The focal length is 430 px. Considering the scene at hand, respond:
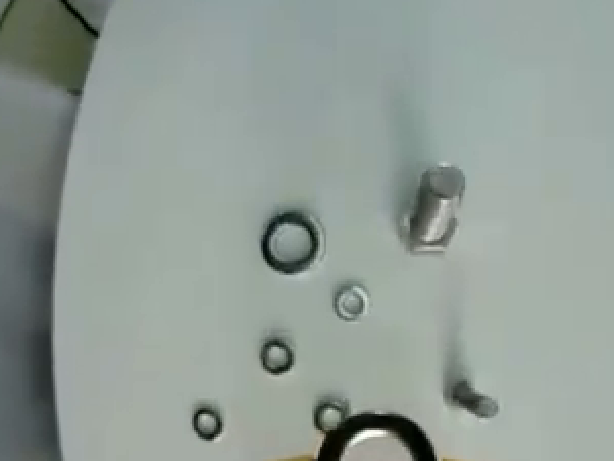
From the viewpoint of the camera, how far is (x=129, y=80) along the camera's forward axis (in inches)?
12.05

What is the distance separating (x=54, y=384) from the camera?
0.257 metres

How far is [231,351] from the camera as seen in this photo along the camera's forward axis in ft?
0.773

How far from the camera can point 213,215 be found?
261 millimetres

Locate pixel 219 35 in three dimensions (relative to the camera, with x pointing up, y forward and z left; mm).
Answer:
(150, 305, 70)

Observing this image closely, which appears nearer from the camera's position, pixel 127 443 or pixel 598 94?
pixel 127 443

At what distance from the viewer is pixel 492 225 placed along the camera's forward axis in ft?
0.770

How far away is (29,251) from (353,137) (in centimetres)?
24.5

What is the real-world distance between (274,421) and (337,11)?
28.2 centimetres

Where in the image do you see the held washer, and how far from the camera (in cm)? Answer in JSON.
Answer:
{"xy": [378, 421], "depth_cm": 11.7}

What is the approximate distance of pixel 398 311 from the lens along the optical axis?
0.751 feet

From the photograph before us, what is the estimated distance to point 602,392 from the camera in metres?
0.196

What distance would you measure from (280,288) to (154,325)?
0.082 m

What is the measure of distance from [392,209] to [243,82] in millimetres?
137

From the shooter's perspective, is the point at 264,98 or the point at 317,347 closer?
the point at 317,347

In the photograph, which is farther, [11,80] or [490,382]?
[11,80]

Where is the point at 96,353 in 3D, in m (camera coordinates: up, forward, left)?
(-0.075, 0.248, 0.137)

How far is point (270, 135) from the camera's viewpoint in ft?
0.890
